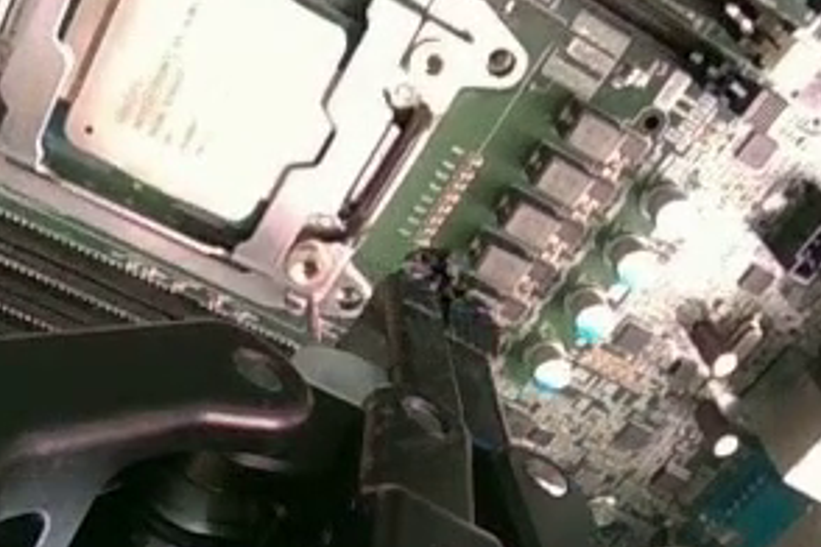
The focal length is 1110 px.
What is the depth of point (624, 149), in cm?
21.2
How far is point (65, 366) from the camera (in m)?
0.10
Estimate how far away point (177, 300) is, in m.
0.23
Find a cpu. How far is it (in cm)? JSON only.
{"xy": [205, 48], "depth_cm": 19.1}
